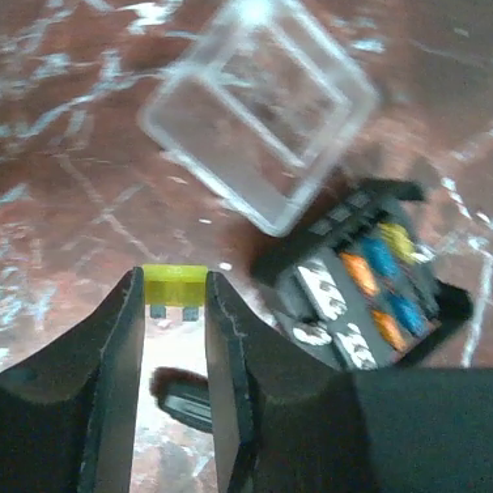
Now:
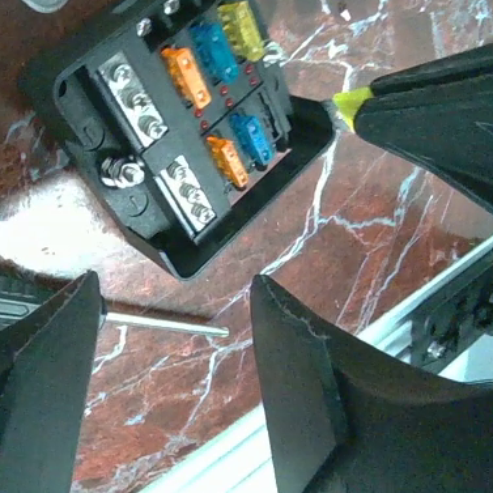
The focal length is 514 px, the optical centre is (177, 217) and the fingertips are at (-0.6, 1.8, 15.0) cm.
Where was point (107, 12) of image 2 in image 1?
[306, 228]
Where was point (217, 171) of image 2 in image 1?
[381, 337]
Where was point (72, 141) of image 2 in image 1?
[282, 312]
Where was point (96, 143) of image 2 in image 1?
[298, 313]
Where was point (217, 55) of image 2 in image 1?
[382, 259]
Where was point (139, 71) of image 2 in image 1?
[328, 267]
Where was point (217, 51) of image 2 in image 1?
[382, 257]
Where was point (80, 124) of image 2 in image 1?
[288, 301]
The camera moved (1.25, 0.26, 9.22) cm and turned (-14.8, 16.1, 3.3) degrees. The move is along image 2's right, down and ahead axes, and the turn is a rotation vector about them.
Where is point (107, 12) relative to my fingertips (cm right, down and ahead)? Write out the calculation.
Match in image 1: (306, 228)
Lens distortion: small
Without the rotation = (306, 228) rotated by (14.8, -16.1, -3.3) degrees = (156, 90)
Parallax in y = 90 − 12 = 78 px
Pixels from centre = 90 − 217 = -127 px
Depth = (focal length × move down − pixels from centre × move ahead) / parallax = (514 × 0.26 − (-127) × 9.22) / 78 = (133.64 − (-1170.94)) / 78 = 1304.58 / 78 = 16.7 cm
Right of the camera = (x − centre x) × depth / focal length = (107 − 177) × 16.7 / 514 = -2.3 cm
Down from the camera = (y − centre y) × depth / focal length = (12 − 217) × 16.7 / 514 = -6.7 cm
From the fingertips = (right, down, depth) − fingertips = (-2.3, -6.7, 16.7) − (-0.6, 1.8, 15.0) = (-1.7, -8.5, 1.7) cm
Would closing now pinch that exact spot? no
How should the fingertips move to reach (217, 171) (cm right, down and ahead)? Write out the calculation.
Match in image 1: (381, 337)
Lens distortion: small
Without the rotation = (381, 337) rotated by (14.8, -16.1, -3.3) degrees = (226, 191)
Parallax in y = 191 − 171 = 20 px
Pixels from centre = 191 − 217 = -26 px
Depth = (focal length × move down − pixels from centre × move ahead) / parallax = (514 × 0.26 − (-26) × 9.22) / 20 = (133.64 − (-239.72)) / 20 = 373.36 / 20 = 18.7 cm
Right of the camera = (x − centre x) × depth / focal length = (217 − 177) × 18.7 / 514 = 1.5 cm
Down from the camera = (y − centre y) × depth / focal length = (171 − 217) × 18.7 / 514 = -1.7 cm
From the fingertips = (right, down, depth) − fingertips = (1.5, -1.7, 18.7) − (-0.6, 1.8, 15.0) = (2.1, -3.5, 3.7) cm
Would closing now pinch that exact spot? no
